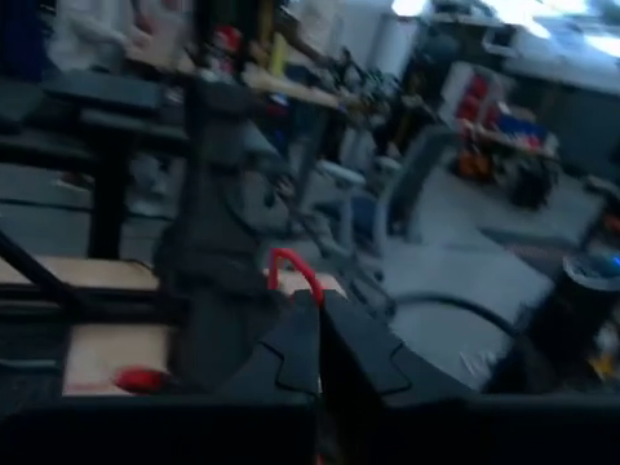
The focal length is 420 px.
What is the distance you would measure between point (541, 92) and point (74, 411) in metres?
6.289

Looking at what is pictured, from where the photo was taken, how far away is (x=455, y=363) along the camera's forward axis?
7.642 ft

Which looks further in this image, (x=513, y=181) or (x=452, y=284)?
(x=513, y=181)

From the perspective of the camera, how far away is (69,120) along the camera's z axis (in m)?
0.950

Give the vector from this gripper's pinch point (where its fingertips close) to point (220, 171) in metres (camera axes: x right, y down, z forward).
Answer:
(-0.085, -0.075, 0.271)

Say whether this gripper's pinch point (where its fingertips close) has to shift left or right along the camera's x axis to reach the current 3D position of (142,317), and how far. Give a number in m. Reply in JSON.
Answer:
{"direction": "left", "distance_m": 0.275}

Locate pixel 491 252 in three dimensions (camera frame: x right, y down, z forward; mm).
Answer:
(1701, 191, 4091)

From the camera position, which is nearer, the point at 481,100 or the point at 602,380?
the point at 602,380

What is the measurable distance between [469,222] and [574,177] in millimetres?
1662

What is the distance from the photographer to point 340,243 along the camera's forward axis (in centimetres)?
227.6

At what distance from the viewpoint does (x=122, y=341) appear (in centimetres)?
61.5

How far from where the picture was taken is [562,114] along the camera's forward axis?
5297 mm

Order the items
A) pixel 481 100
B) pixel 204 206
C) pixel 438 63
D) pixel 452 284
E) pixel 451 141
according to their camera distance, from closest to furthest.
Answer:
pixel 204 206, pixel 451 141, pixel 452 284, pixel 438 63, pixel 481 100

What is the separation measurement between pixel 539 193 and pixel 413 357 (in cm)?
626.8

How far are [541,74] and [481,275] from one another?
3.252m

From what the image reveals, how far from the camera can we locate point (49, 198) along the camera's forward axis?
2578 mm

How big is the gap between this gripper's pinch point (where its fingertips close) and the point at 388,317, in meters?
2.535

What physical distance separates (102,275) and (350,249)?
1.809 meters

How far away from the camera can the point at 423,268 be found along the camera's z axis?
330.3 cm

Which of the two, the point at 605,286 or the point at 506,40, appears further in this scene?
the point at 506,40

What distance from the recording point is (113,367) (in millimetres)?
567

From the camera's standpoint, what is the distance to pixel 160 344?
2.081 feet

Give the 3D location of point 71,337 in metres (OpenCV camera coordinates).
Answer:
(-0.351, 0.155, 0.588)

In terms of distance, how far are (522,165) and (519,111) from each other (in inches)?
27.24

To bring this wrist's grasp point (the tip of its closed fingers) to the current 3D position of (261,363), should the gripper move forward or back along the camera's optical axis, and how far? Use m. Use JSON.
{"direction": "back", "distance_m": 0.043}

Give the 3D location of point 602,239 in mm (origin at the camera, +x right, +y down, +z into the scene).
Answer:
(1954, 49, 2952)

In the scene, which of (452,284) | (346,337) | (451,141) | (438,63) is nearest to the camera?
(346,337)
